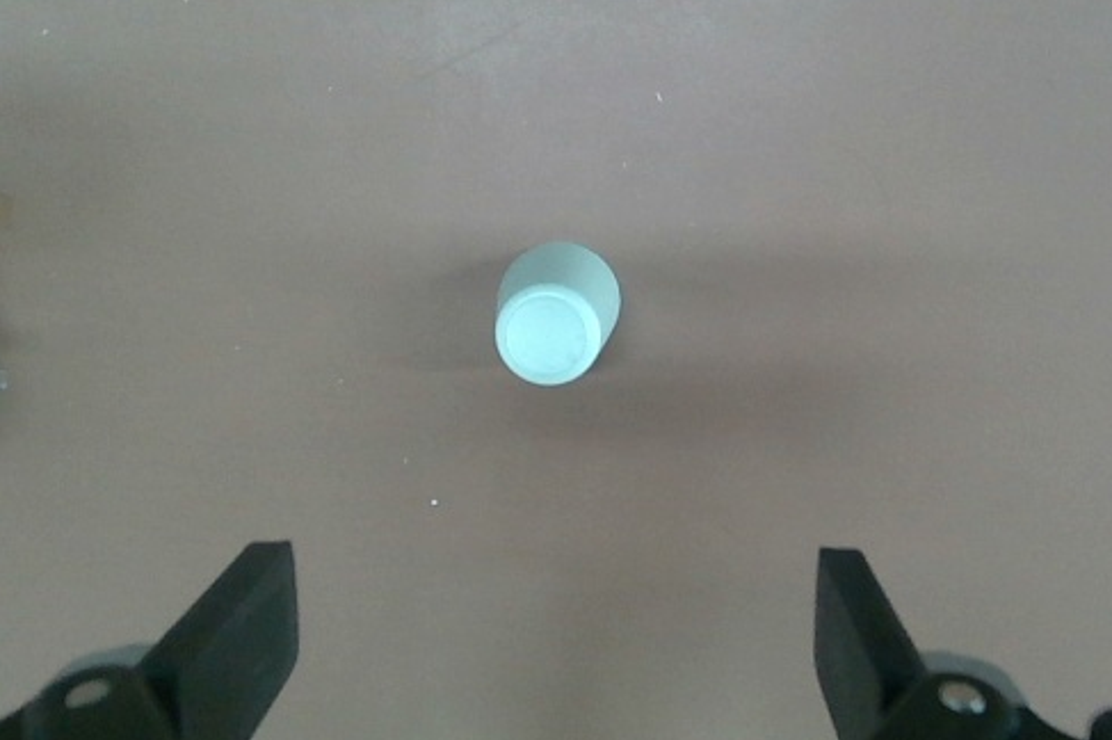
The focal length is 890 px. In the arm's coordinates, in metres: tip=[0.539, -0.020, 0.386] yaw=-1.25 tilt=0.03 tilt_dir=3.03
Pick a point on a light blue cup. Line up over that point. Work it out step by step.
Light blue cup: pixel (560, 288)
Going straight down, the gripper lands at: (608, 256)
Error right in the image: about -0.024 m
Error up in the image: about -0.005 m
Image right, in the arm's axes = (cos(yaw), sin(yaw)) = (cos(-1.25), sin(-1.25)) = (0.315, -0.949)
Image up, in the arm's axes = (-sin(yaw), cos(yaw)) = (0.949, 0.315)
Move = error right * image right + error up * image up = -0.024 * (0.315, -0.949) + (-0.005) * (0.949, 0.315) = (-0.012, 0.021) m
New position = tip + move = (0.539, -0.020) + (-0.012, 0.021) = (0.527, 0.001) m
Length of the move = sqrt((-0.012)^2 + 0.021^2) = 0.024 m
Already lined up (within 0.02 m)? 0.024 >= 0.02, so no
